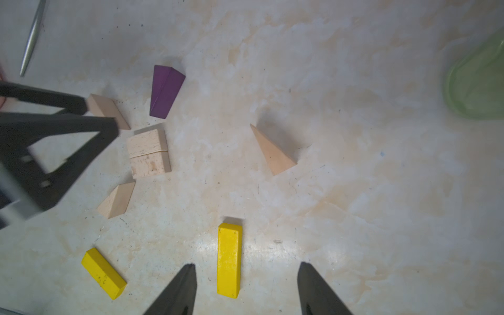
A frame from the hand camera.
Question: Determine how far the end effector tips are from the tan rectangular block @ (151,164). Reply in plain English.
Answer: The gap is 0.216 m.

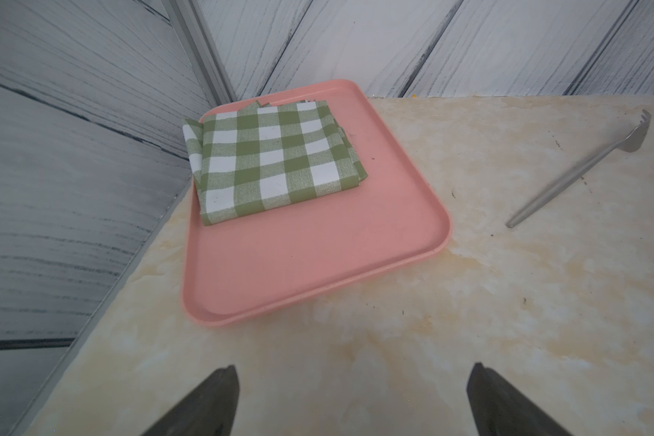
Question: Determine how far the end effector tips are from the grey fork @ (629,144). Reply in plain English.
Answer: The gap is 0.364 m.

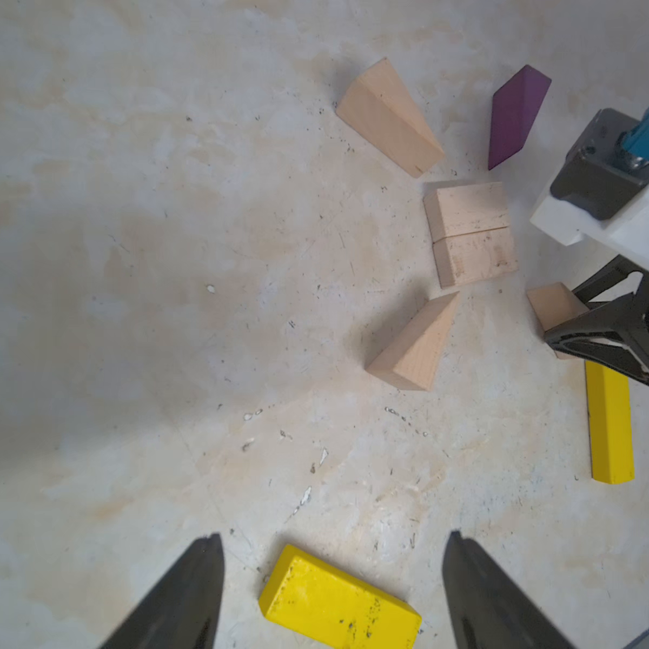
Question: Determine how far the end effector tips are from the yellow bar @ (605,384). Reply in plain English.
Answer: The gap is 0.284 m.

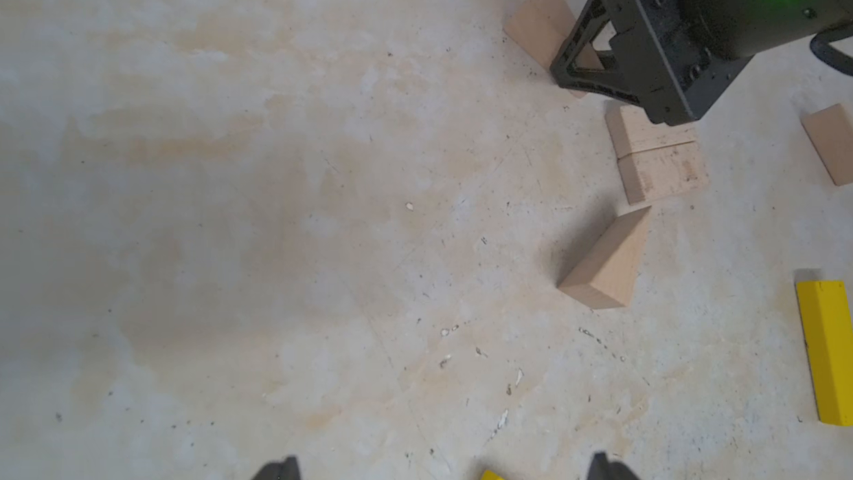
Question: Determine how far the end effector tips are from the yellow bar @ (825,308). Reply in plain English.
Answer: The gap is 0.349 m.

